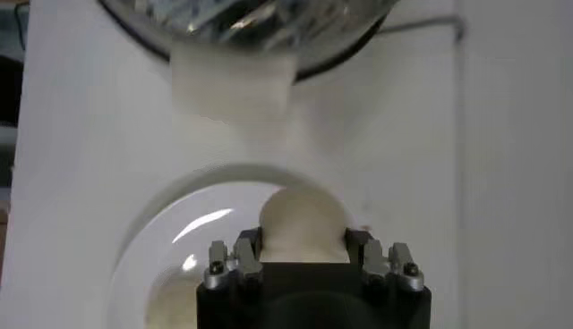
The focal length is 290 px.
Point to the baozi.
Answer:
(302, 220)

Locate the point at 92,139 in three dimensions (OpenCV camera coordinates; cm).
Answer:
(-27.2, -3.6, 40.1)

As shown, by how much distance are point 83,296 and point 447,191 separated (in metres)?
0.55

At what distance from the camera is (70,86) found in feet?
1.32

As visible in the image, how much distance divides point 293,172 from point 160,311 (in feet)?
0.86

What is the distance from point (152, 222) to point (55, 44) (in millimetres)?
284

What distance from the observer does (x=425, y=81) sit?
50.3 centimetres

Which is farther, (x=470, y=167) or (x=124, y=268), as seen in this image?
(x=470, y=167)

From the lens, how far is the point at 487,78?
0.42m

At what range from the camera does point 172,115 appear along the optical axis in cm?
42.3

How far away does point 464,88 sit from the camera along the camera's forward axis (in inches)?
17.89

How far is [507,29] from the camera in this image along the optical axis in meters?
0.41

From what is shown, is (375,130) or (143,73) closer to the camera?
(143,73)

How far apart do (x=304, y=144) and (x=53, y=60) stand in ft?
1.22

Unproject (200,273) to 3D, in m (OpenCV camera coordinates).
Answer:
(-0.123, 0.148, 0.403)

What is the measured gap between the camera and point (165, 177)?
16.26 inches

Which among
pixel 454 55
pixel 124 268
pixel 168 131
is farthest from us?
pixel 454 55

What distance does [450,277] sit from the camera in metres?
0.45
